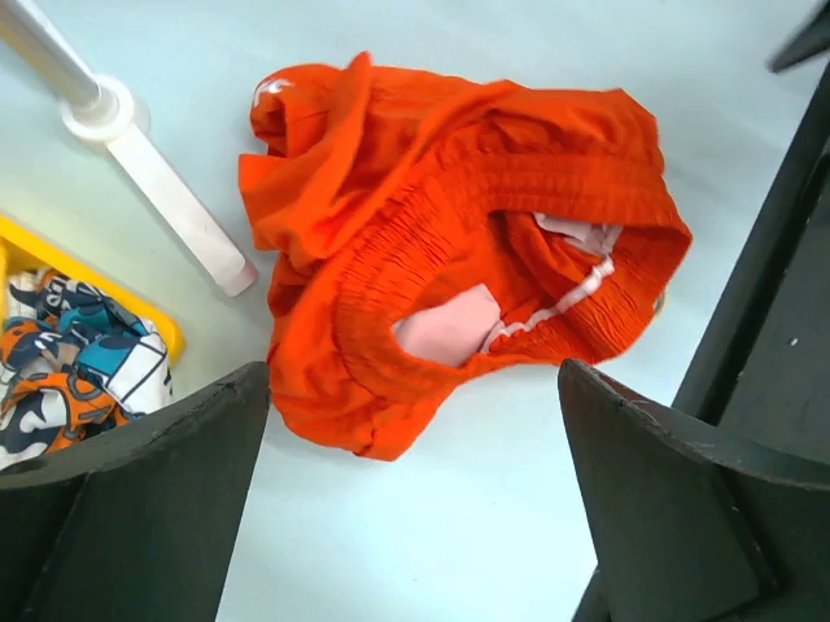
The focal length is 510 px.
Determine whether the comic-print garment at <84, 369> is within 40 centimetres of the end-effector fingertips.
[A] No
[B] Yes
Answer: [B]
